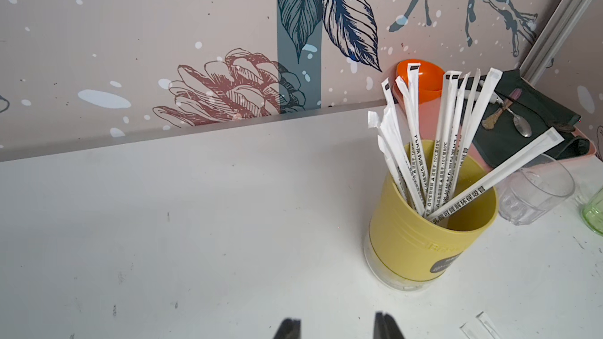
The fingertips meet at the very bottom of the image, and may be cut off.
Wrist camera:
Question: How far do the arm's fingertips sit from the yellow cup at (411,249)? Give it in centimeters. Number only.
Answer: 23.7

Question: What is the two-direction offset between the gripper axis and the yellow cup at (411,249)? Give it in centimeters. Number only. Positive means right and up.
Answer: 7.6, -13.6

